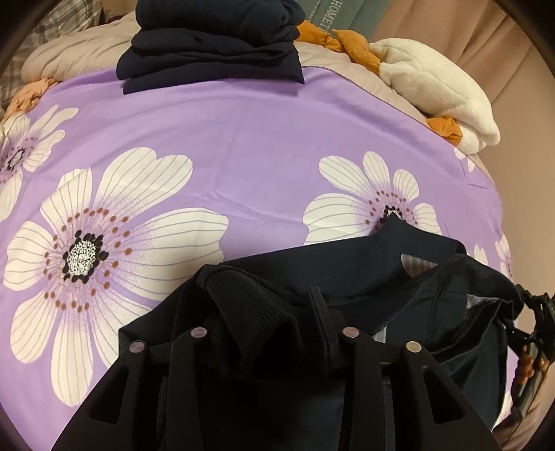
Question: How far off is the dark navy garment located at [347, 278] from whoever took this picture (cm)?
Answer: 16.0 centimeters.

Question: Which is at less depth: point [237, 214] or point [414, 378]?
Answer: Point [414, 378].

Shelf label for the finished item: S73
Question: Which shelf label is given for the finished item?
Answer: The finished item's shelf label is S73.

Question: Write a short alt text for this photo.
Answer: Robot grippers handle dark clothing on a purple bed cover with large white flowers.

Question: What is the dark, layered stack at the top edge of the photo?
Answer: Folded dark clothes or fabric

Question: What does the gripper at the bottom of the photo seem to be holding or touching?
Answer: It seems to be holding a piece of dark fabric.

